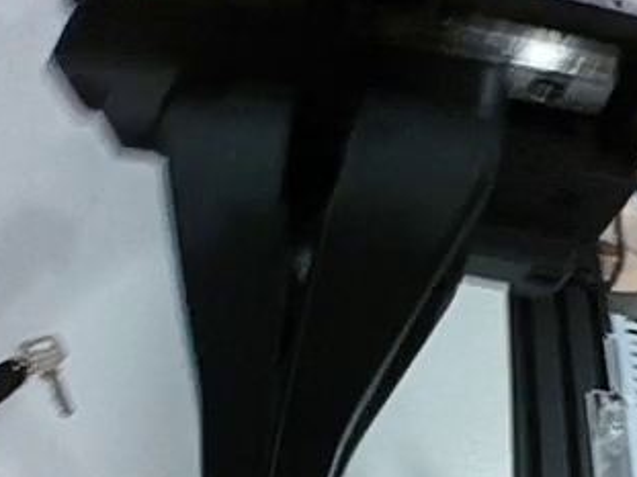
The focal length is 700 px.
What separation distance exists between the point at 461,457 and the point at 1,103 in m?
0.419

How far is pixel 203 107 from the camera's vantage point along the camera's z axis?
97 millimetres

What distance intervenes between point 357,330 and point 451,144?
2.8cm

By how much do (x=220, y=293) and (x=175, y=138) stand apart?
0.075 feet

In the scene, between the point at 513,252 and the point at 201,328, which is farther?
the point at 513,252

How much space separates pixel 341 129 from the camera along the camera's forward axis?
102 millimetres

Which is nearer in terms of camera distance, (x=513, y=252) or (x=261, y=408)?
(x=261, y=408)

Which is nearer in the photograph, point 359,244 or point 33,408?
point 359,244

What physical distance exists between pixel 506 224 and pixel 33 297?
0.346 metres

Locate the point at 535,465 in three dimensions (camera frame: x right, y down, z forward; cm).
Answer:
(13.3, 14.0, 40.3)

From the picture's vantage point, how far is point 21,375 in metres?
0.366

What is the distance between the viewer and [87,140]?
0.495 metres

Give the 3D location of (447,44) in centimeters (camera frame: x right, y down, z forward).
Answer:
(1.9, -2.9, 10.1)

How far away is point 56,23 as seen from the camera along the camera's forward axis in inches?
22.70

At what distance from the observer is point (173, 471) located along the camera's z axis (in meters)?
0.355

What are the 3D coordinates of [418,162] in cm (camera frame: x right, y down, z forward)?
(1.3, -1.0, 9.2)

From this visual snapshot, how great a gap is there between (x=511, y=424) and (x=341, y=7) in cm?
37.1

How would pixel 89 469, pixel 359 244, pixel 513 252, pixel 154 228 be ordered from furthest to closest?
1. pixel 154 228
2. pixel 89 469
3. pixel 513 252
4. pixel 359 244

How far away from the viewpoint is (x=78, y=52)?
0.336ft

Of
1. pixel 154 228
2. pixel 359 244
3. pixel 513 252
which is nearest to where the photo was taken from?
pixel 359 244

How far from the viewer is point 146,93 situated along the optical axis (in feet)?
0.352

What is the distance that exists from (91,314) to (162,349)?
5.0cm

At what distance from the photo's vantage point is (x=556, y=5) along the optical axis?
100 millimetres
